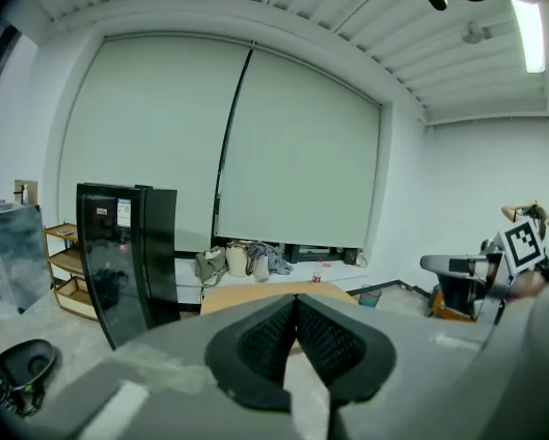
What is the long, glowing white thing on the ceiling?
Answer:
A ceiling light
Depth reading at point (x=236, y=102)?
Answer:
3.9 ft
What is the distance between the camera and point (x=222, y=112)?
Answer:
3.8 ft
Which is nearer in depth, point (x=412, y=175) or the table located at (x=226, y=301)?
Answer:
The table located at (x=226, y=301)
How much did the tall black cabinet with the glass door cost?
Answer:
The photo can't tell me what it cost.
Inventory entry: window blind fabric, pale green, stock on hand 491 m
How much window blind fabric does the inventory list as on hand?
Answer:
491 m
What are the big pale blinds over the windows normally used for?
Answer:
Blocking out sunlight
